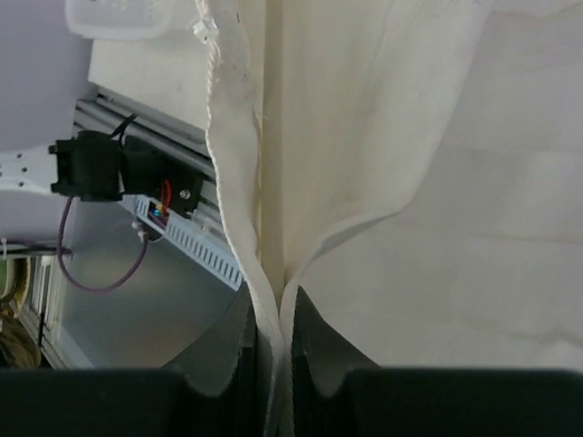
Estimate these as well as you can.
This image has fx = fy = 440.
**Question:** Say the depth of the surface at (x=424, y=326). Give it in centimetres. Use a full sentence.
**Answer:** The depth of the surface at (x=424, y=326) is 39.3 centimetres.

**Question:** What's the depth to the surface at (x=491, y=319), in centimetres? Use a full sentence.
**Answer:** The surface at (x=491, y=319) appears at a camera distance of 35.4 centimetres.

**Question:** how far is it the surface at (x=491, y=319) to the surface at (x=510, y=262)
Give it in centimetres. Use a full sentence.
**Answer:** The Euclidean distance from the surface at (x=491, y=319) to the surface at (x=510, y=262) measures 4.9 centimetres.

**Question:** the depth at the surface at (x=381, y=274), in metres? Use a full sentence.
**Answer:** The camera sees the surface at (x=381, y=274) at a depth of 0.423 metres.

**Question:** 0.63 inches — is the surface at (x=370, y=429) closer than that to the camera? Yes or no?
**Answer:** No

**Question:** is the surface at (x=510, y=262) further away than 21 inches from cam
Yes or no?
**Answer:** No

